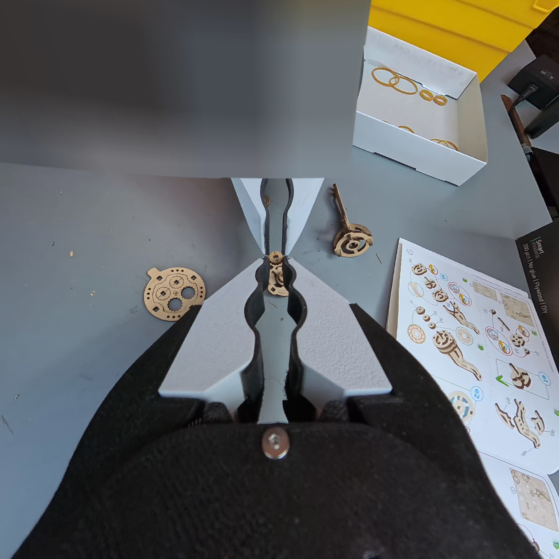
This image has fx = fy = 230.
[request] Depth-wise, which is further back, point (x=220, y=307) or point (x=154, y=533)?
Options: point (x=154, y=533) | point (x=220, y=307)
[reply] point (x=220, y=307)
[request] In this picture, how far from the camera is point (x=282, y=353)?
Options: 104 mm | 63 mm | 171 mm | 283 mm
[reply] 171 mm
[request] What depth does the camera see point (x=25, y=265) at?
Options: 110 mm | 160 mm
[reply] 160 mm
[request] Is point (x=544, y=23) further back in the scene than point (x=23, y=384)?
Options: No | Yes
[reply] Yes
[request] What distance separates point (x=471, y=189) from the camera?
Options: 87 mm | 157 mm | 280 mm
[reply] 280 mm
